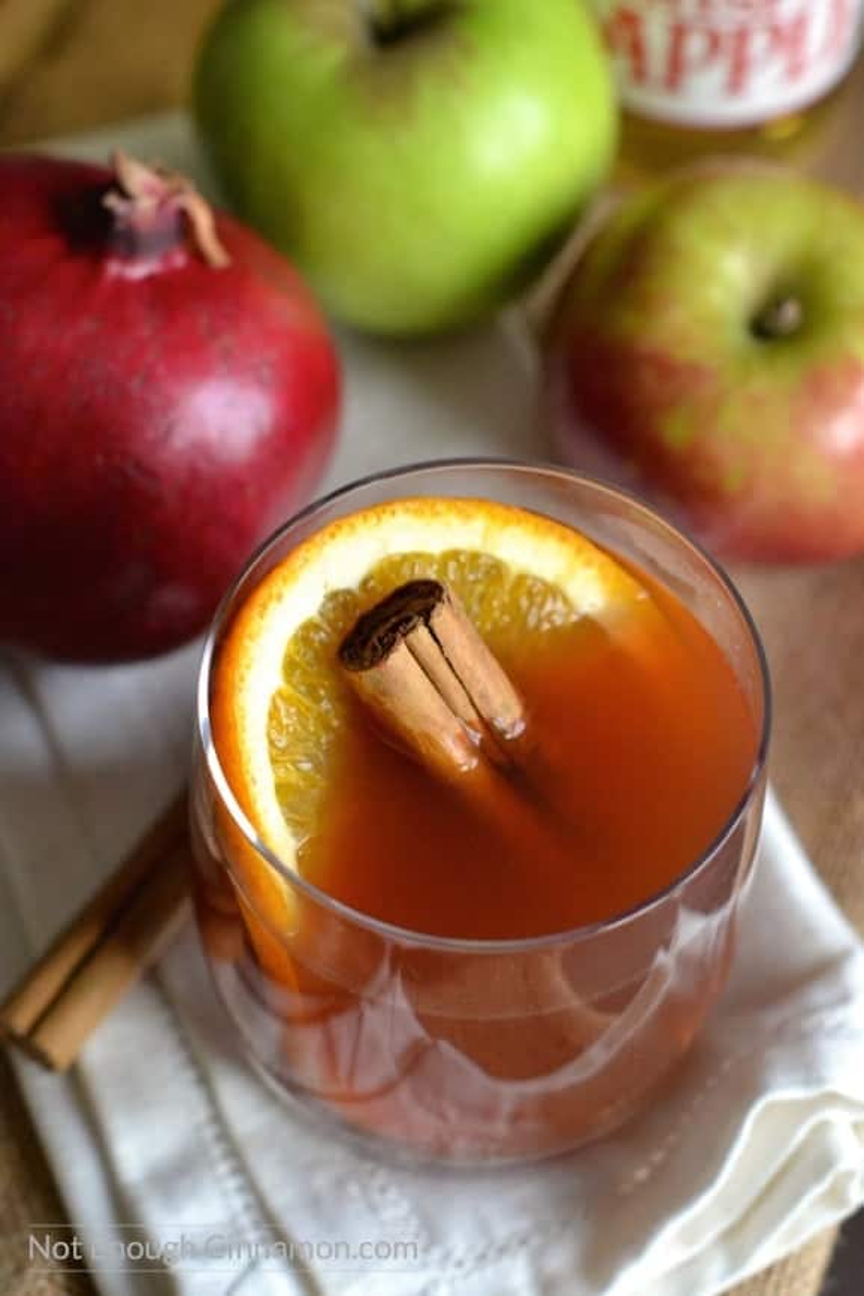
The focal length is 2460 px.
Width across the glass rim seen at x=456, y=940, please. Report lengths in inches.
About 3 in.
check: width of the clear glass tumbler seen at x=480, y=999 < 5.1 in?
Yes.
5 in wide hole, the apple cider drink seen at x=474, y=804 pass or not
Yes.
Please report the distance between the lens and the apple cider drink seen at x=474, y=804. Report lengths in inches.
About 14 in.
